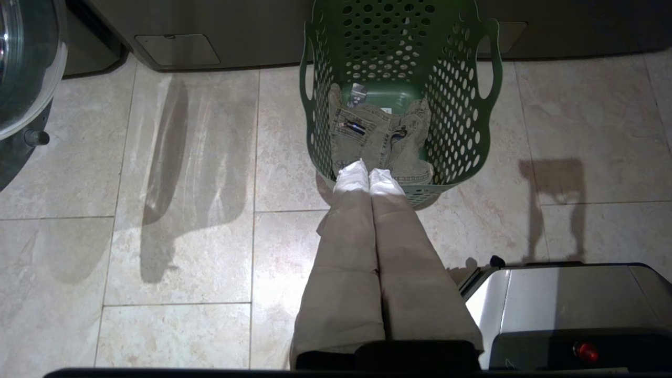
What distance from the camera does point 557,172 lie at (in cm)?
80.8

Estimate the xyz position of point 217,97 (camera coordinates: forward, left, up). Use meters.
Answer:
(0.874, 0.304, 0.246)

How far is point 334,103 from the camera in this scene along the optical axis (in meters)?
0.736

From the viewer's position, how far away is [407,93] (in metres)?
0.853

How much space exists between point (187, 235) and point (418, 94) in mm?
648

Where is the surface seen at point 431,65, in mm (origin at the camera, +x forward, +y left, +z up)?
(748, -212, 282)

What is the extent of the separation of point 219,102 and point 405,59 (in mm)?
471

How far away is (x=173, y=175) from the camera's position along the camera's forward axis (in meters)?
0.823

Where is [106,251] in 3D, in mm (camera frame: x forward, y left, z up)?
(781, 529, -134)

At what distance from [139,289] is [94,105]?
492mm

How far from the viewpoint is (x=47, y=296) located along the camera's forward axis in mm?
757

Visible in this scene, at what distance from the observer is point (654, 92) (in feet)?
2.783

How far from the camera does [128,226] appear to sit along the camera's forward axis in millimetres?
795

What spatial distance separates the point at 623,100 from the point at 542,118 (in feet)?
0.710

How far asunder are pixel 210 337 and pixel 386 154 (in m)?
0.556

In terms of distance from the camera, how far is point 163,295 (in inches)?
29.68

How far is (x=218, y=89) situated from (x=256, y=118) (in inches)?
5.24

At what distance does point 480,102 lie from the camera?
53.1 cm
